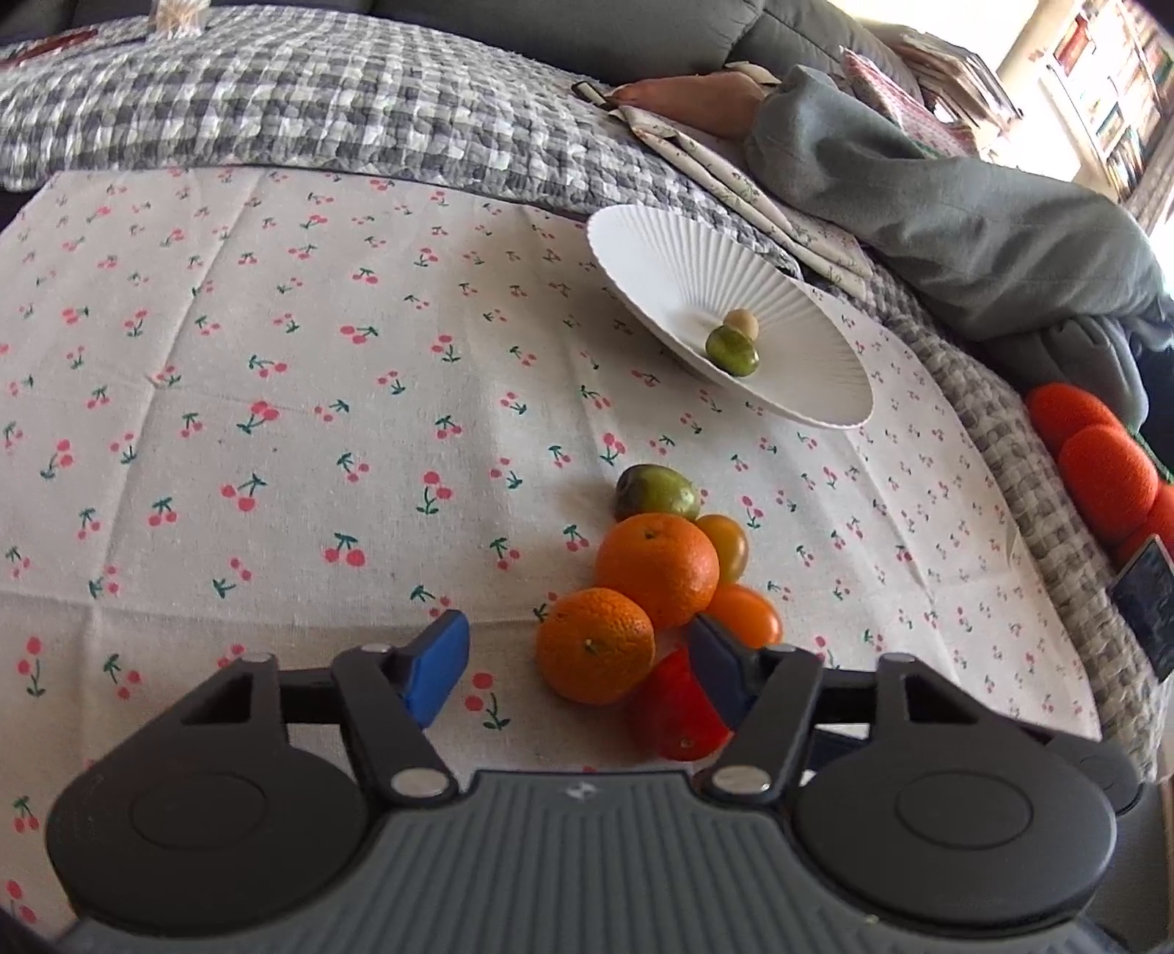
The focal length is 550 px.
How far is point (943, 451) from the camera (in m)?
0.411
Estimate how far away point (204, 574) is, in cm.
14.6
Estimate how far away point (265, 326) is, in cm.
21.4
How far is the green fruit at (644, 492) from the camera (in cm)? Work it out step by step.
Real span ≈ 3.5 cm
Endpoints: (615, 492), (698, 492)
Apparent span = 698 - 615 = 83 px
Distance from the camera = focal length · real span / apparent span = 550 · 3.5 / 83 = 23.2 cm
